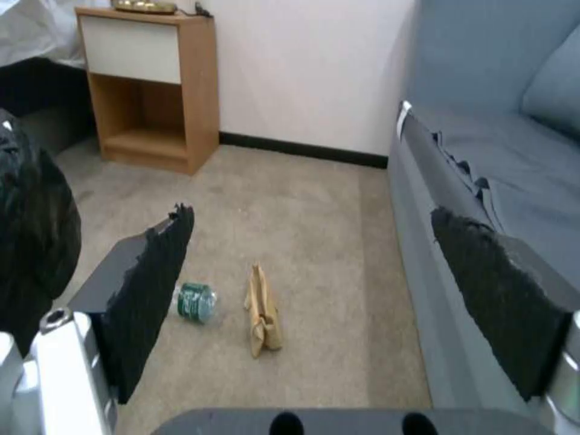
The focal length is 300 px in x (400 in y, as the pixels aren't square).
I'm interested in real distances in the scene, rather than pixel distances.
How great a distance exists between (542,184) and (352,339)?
432 millimetres

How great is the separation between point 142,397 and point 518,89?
4.292 ft

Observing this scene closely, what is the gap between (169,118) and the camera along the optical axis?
4.803 feet

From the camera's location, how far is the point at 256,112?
4.649ft

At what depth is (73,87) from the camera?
130.0cm

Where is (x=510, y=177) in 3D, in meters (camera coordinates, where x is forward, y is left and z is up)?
(0.534, -0.401, 0.055)

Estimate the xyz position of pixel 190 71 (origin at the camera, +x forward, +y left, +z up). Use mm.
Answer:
(1124, 386, 420)

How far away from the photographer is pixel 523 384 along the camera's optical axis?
83 mm

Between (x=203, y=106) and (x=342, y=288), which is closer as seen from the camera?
(x=342, y=288)

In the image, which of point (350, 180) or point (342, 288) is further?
point (350, 180)

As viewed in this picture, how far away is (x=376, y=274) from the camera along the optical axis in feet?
2.842

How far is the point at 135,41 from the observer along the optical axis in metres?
1.047

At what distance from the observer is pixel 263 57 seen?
1325 millimetres

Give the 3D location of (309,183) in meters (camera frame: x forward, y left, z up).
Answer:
(1.247, -0.079, 0.107)

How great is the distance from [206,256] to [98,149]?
33.30 inches

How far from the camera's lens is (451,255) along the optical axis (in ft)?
0.369

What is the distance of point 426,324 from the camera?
2.029ft

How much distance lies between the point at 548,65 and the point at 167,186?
133.8cm

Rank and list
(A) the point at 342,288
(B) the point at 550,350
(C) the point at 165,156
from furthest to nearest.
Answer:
(C) the point at 165,156
(A) the point at 342,288
(B) the point at 550,350

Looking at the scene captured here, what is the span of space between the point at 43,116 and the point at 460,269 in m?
1.498

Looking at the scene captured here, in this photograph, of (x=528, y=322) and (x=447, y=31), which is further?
(x=447, y=31)

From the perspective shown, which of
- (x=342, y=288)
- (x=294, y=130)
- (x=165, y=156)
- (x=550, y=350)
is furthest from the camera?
(x=294, y=130)

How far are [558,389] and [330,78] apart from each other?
4.395 ft
